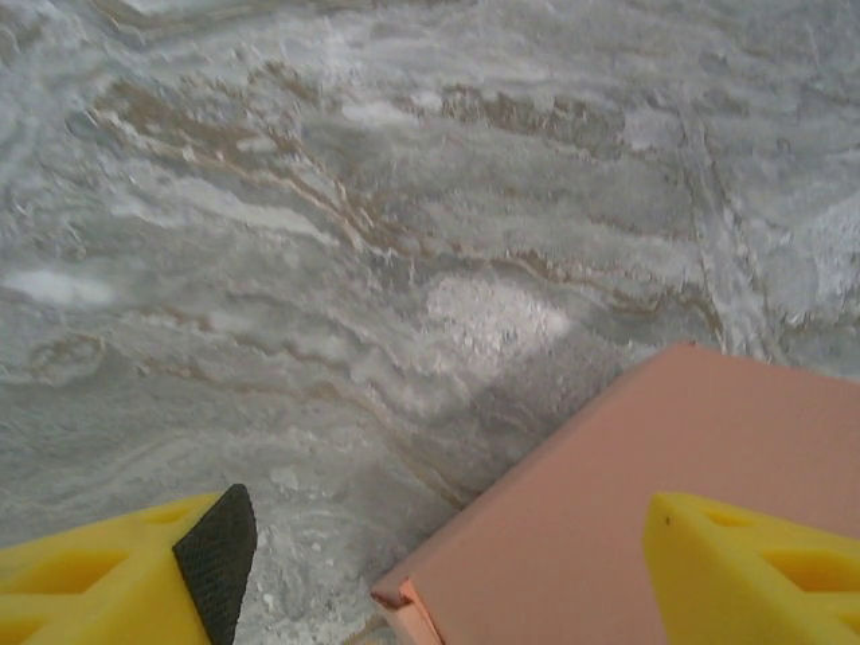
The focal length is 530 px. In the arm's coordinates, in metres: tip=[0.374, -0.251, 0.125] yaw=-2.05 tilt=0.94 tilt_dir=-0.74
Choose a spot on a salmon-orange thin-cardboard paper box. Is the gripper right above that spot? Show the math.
Salmon-orange thin-cardboard paper box: pixel (539, 563)
Spot straight below the gripper: (345, 547)
Gap right in the picture ≈ 0.046 m
Gap up in the picture ≈ -0.006 m
Picture right, in the arm's axes = (cos(yaw), sin(yaw)) = (cos(-2.05), sin(-2.05)) = (-0.461, -0.887)
Picture up, in the arm's axes = (-sin(yaw), cos(yaw)) = (0.887, -0.461)
Move = gap right * picture right + gap up * picture up = 0.046 * (-0.461, -0.887) + (-0.006) * (0.887, -0.461) = (-0.027, -0.038) m
New position = tip + move = (0.374, -0.251) + (-0.027, -0.038) = (0.347, -0.289) m
Distance to move = sqrt((-0.027)^2 + (-0.038)^2) = 0.047 m
Lined up (within 0.02 m)? 0.047 >= 0.02, so no
